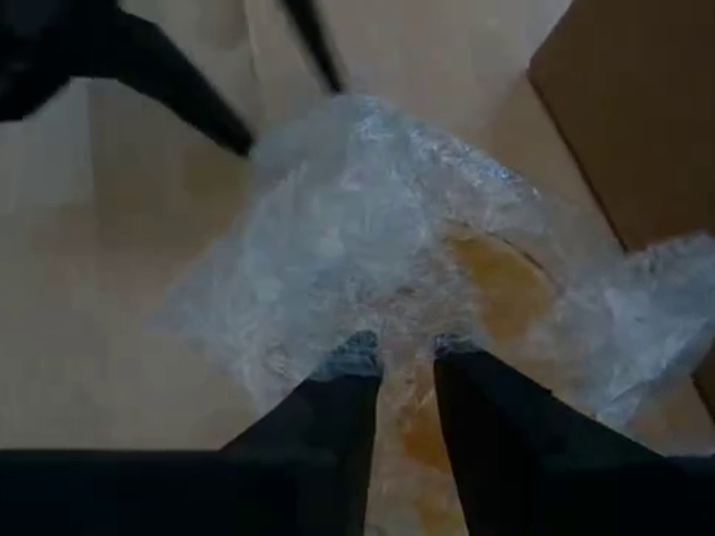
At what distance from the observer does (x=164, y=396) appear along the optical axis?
0.677 feet

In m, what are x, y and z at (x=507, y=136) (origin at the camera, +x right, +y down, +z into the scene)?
(0.088, -0.078, 0.283)

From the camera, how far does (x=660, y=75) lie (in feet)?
0.698

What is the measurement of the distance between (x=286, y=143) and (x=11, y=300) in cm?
14.7

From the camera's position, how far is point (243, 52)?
27.1 cm

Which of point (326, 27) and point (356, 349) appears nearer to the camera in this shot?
point (356, 349)

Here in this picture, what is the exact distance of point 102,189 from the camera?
23.2cm

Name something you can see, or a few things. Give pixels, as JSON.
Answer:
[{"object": "bubble wrap", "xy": [393, 335]}]

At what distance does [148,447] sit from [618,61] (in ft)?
0.910

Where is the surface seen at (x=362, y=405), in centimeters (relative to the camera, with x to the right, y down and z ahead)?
(0.1, 2.0, 7.0)

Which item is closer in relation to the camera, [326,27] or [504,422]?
[504,422]

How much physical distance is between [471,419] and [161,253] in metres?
0.188

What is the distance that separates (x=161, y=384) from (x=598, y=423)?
0.188 m

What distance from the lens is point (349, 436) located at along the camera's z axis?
0.060 meters

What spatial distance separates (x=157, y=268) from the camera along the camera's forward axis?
22.4 cm

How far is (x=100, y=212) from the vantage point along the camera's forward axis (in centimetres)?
22.8

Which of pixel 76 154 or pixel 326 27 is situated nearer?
pixel 76 154

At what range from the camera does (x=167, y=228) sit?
231 mm
